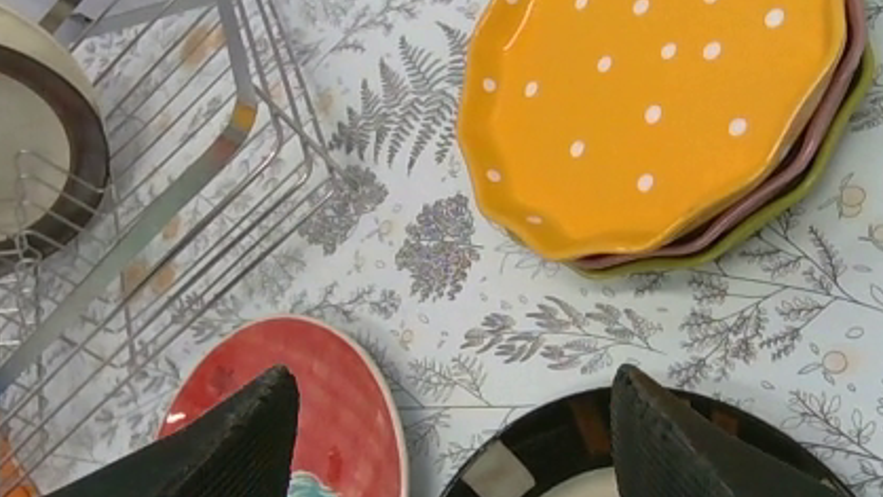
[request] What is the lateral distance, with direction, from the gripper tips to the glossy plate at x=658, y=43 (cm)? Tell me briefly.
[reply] About 8.7 cm to the right.
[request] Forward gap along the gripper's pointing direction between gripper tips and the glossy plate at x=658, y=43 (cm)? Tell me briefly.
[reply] Approx. 22.9 cm.
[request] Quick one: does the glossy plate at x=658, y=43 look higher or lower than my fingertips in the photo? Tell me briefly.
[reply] The glossy plate at x=658, y=43 is higher in the photo.
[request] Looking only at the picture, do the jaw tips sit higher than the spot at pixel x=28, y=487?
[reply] Yes.
